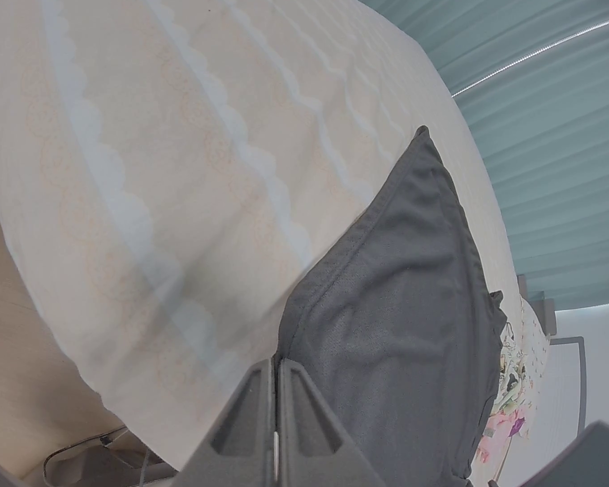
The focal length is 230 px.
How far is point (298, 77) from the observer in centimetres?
17.6

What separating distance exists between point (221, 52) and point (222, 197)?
0.378ft

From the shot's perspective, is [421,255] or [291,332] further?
[421,255]

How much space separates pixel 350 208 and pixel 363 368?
0.373ft

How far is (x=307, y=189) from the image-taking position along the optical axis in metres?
0.151

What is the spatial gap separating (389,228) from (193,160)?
15.8cm

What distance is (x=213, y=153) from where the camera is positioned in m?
0.114

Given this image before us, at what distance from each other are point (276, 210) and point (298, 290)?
0.155ft

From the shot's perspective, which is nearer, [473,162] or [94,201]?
[94,201]

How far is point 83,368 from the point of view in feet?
0.229

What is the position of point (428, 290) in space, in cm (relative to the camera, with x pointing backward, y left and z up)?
(-21.9, -12.4, -4.7)

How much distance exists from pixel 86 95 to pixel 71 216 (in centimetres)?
6.4

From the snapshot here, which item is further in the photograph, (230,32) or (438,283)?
(438,283)

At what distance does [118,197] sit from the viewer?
0.267 feet

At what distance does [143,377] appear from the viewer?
7.8 centimetres

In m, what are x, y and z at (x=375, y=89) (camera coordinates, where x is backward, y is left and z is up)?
(-0.275, -0.100, 0.205)

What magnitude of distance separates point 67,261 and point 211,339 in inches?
2.87

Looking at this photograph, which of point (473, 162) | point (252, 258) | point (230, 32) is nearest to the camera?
point (252, 258)

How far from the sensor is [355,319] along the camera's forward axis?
0.478 feet

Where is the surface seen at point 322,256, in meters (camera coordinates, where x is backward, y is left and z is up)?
(-0.148, -0.011, -0.008)

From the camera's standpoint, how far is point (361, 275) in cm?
15.6

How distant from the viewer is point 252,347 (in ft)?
0.356

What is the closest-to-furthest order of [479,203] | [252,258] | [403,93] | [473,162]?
[252,258] < [403,93] < [479,203] < [473,162]
